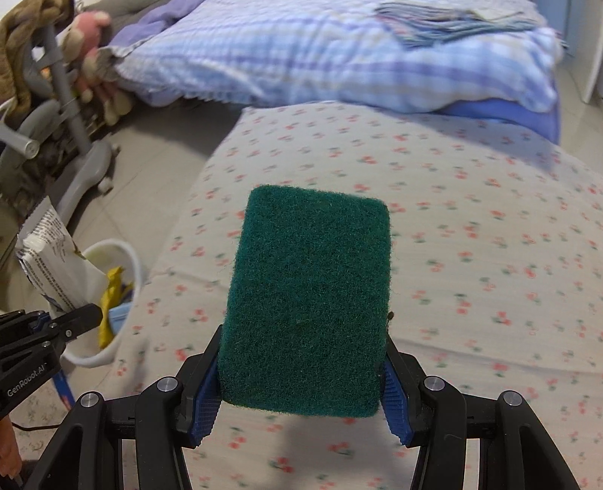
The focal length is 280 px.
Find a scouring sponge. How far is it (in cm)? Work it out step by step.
Location: (307, 302)
Edge pixels: (229, 292), (389, 313)
Size in the image = sqrt((389 - 229)**2 + (313 - 292)**2) = 161 px
True size ~ 4.9 cm
Distance = focal length * true size / size in the image = 280 * 4.9 / 161 = 8.5 cm
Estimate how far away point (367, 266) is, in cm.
8.4
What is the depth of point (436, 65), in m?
0.25
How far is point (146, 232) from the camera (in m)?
0.75
